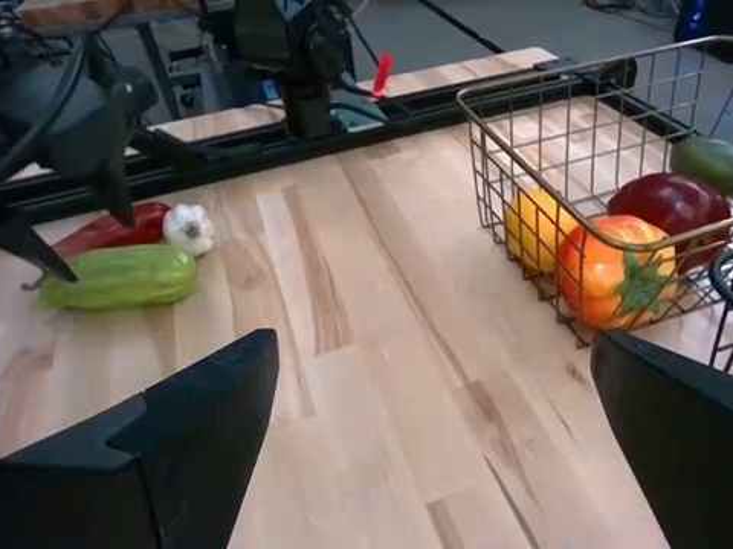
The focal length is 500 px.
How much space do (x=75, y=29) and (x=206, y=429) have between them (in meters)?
1.607

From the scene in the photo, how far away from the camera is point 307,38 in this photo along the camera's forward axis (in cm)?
48.7

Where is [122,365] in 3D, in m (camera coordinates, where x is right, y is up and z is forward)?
(-0.180, -0.067, 0.381)

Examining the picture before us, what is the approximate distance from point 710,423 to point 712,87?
9.926 ft

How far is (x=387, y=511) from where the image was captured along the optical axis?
27.8 centimetres

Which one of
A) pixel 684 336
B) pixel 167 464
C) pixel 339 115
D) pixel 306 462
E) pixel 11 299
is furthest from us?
pixel 339 115

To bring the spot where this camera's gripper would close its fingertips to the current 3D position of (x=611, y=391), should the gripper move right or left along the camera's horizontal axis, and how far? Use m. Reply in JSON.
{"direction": "right", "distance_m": 0.031}

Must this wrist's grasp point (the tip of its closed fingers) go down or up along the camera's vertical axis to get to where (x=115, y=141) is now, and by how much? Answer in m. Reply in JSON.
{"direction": "up", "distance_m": 0.095}

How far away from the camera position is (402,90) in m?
0.688

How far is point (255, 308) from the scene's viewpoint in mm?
410

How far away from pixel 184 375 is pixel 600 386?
8.2 centimetres

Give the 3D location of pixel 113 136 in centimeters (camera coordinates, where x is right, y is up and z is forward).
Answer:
(-14.4, 7.9, 29.4)

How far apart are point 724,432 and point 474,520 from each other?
229 mm

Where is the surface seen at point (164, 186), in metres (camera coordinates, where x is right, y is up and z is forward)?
(-0.217, 0.095, 0.551)

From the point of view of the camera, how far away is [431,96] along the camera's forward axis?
63.4 centimetres

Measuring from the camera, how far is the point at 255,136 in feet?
1.968

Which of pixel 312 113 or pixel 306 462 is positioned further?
pixel 312 113

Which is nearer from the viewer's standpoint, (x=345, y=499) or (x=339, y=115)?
(x=345, y=499)

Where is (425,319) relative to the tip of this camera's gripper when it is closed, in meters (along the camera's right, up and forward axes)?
(0.027, -0.016, 0.271)

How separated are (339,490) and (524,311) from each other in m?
0.186

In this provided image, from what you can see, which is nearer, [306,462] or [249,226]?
[306,462]

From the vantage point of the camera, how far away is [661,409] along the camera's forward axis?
81 millimetres

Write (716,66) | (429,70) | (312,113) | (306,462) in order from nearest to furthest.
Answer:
(306,462) → (312,113) → (429,70) → (716,66)

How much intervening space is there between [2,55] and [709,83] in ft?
9.892

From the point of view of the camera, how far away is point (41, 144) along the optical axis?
0.898 ft

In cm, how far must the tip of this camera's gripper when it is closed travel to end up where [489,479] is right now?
20.9

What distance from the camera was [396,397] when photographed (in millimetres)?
332
